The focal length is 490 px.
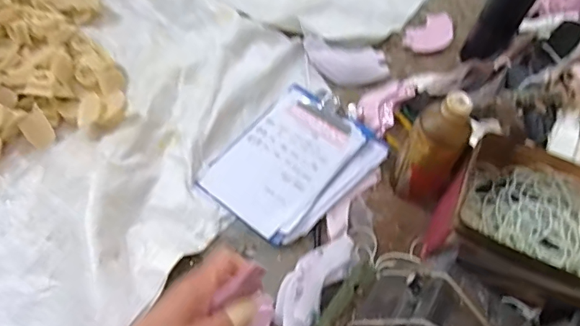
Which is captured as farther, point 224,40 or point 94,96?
point 224,40

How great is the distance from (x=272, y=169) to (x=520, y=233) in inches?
12.71

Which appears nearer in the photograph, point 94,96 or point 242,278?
point 242,278

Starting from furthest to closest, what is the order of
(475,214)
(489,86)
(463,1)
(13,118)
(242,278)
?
(463,1) > (489,86) > (13,118) > (475,214) > (242,278)

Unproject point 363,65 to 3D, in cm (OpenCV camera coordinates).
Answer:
(12.0, -15.8, 78.6)

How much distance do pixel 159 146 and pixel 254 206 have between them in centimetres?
16.7

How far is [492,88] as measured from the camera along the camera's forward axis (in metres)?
0.748

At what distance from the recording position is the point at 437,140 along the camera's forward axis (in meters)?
0.578

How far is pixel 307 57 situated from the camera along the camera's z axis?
2.575 feet

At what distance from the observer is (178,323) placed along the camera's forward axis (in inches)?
12.46

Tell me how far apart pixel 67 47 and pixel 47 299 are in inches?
15.28

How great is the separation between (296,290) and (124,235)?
223mm

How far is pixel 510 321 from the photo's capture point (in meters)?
0.400

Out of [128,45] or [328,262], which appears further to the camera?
[128,45]

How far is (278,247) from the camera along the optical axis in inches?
24.74

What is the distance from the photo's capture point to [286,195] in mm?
659

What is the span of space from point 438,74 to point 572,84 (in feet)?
0.646

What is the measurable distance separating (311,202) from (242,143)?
0.137 metres

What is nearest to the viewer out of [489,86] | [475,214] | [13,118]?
[475,214]

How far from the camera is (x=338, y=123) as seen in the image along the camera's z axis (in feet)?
2.320

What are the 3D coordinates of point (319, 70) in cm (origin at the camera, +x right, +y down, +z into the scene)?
(4.6, -14.7, 77.3)

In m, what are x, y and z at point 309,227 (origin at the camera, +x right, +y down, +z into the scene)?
(0.026, 0.084, 0.640)

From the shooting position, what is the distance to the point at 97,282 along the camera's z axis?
1.814 ft
